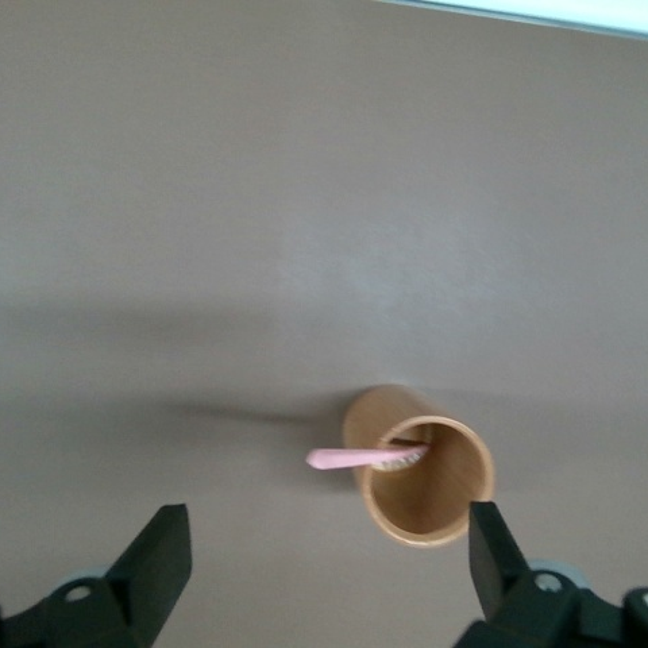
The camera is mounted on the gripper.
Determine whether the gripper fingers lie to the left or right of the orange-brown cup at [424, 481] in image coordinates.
left
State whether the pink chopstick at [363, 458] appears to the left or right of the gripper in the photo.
right
